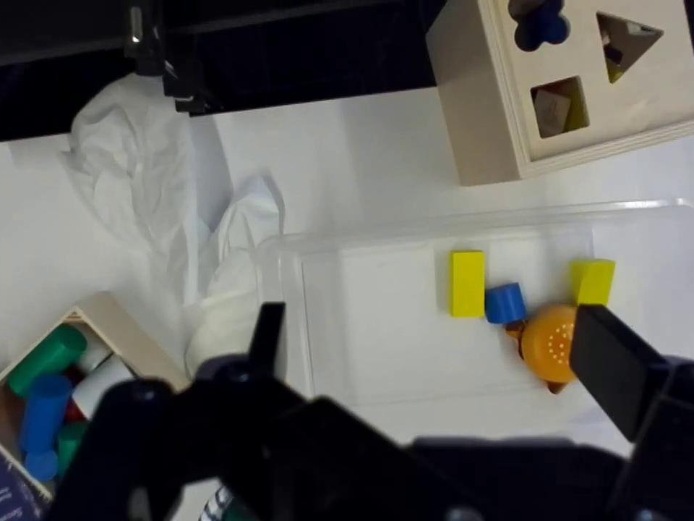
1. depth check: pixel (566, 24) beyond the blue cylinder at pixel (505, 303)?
nope
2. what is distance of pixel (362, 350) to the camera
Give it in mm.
roughly 503 millimeters
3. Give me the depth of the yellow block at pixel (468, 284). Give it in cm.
roughly 48.5 centimeters
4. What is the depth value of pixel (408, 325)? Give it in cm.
roughly 50.4 centimeters
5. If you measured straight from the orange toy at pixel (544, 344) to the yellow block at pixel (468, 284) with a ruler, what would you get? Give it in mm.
roughly 84 millimeters
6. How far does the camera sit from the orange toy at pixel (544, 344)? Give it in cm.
roughly 47.3 centimeters
